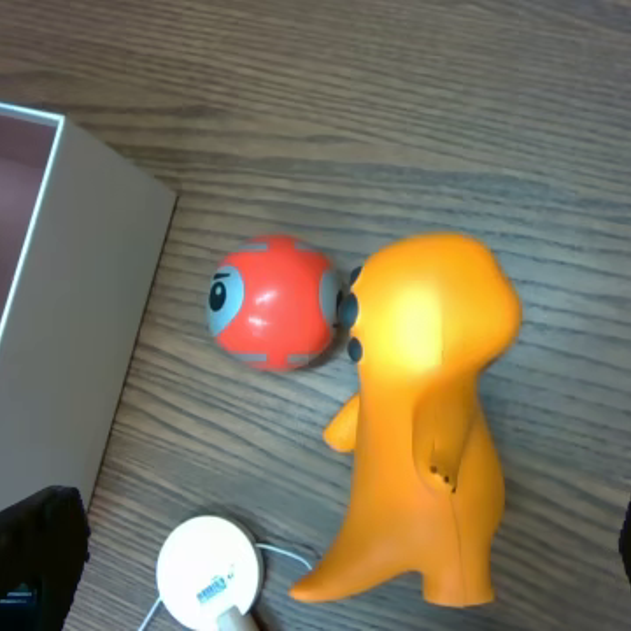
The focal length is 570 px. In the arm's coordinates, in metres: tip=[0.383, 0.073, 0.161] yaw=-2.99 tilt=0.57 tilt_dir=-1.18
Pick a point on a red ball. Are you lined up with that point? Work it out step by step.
Red ball: pixel (274, 286)
Where the gripper would land: (392, 448)
Error right in the picture: about -0.047 m
Error up in the picture: about 0.061 m
Picture right, in the arm's axes = (cos(yaw), sin(yaw)) = (cos(-2.99), sin(-2.99)) = (-0.989, -0.151)
Picture up, in the arm's axes = (-sin(yaw), cos(yaw)) = (0.151, -0.989)
Move = error right * picture right + error up * picture up = -0.047 * (-0.989, -0.151) + 0.061 * (0.151, -0.989) = (0.056, -0.053) m
New position = tip + move = (0.383, 0.073) + (0.056, -0.053) = (0.439, 0.020) m
Length of the move = sqrt(0.056^2 + (-0.053)^2) = 0.077 m
Lined up (within 0.02 m)? 0.077 >= 0.02, so no
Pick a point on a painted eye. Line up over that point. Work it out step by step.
Painted eye: pixel (228, 286)
Where the gripper would land: (392, 448)
Error right in the picture: about -0.065 m
Error up in the picture: about 0.062 m
Picture right, in the arm's axes = (cos(yaw), sin(yaw)) = (cos(-2.99), sin(-2.99)) = (-0.989, -0.151)
Picture up, in the arm's axes = (-sin(yaw), cos(yaw)) = (0.151, -0.989)
Move = error right * picture right + error up * picture up = -0.065 * (-0.989, -0.151) + 0.062 * (0.151, -0.989) = (0.074, -0.052) m
New position = tip + move = (0.383, 0.073) + (0.074, -0.052) = (0.457, 0.021) m
Length of the move = sqrt(0.074^2 + (-0.052)^2) = 0.090 m
Lined up before the move (within 0.02 m)? 0.090 >= 0.02, so no
